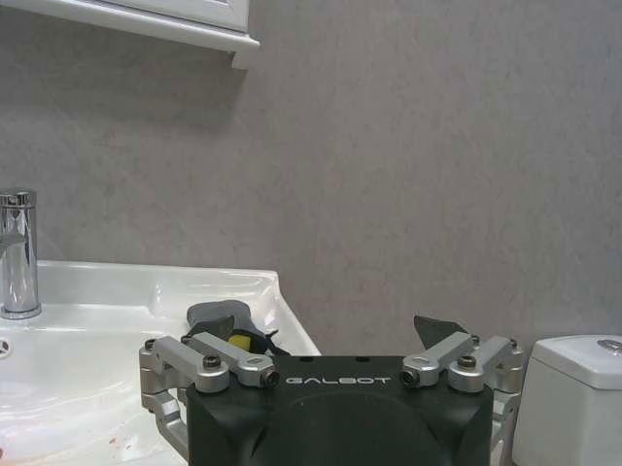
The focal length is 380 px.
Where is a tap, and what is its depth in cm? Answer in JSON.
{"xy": [17, 255], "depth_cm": 54.8}
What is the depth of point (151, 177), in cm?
66.4
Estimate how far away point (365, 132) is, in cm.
76.2
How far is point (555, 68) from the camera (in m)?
0.87
